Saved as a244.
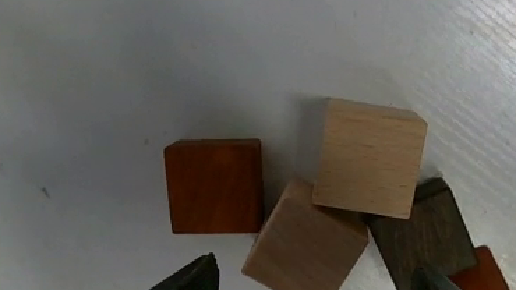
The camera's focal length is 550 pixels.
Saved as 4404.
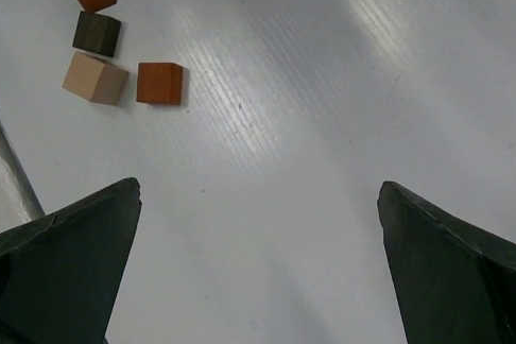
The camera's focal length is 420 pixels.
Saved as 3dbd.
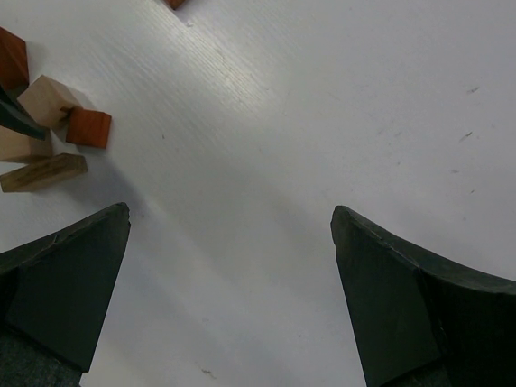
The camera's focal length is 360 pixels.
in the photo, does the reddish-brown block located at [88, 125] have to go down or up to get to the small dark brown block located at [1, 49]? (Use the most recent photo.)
up
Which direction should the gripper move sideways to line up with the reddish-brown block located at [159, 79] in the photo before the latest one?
left
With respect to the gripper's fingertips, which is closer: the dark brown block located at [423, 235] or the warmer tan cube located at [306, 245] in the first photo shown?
the warmer tan cube
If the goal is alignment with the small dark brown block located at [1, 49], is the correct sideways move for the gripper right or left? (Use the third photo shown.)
left
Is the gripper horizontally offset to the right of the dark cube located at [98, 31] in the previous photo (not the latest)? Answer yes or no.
yes
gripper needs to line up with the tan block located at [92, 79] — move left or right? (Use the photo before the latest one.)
left
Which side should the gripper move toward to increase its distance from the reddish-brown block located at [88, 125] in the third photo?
right
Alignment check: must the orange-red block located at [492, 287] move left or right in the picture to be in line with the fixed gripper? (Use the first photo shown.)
left
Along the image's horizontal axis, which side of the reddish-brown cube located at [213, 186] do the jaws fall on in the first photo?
right
